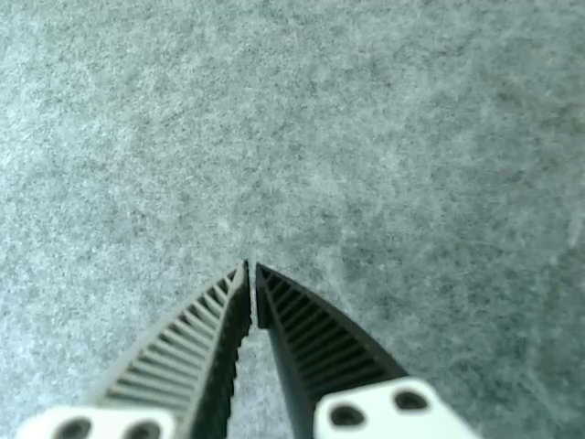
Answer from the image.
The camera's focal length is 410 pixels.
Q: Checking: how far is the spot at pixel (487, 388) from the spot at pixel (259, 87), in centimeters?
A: 15.0 cm.
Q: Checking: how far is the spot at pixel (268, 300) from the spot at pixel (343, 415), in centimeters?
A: 4.7 cm.
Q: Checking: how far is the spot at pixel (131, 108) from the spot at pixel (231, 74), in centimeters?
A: 5.4 cm.
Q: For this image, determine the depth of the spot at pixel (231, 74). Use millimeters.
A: 192 mm.
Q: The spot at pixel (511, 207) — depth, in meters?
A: 0.151 m.
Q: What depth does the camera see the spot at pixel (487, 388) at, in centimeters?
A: 14.3 cm.
